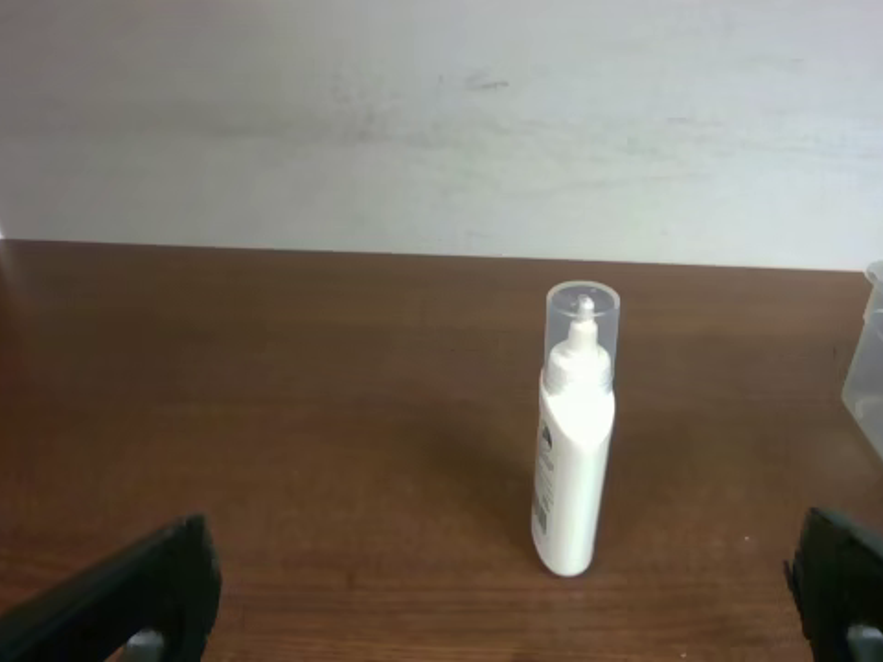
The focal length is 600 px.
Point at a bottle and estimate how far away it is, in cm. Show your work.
Pixel: (576, 398)
Edges: (539, 427), (612, 431)
Apparent span = sqrt((612 - 539)^2 + (431 - 427)^2) = 73 px
True span ≈ 3.0 cm
Distance from the camera = focal length * true span / apparent span = 600 * 3.0 / 73 = 24.7 cm
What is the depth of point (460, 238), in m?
0.615
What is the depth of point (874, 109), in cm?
54.4
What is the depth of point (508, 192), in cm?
59.1
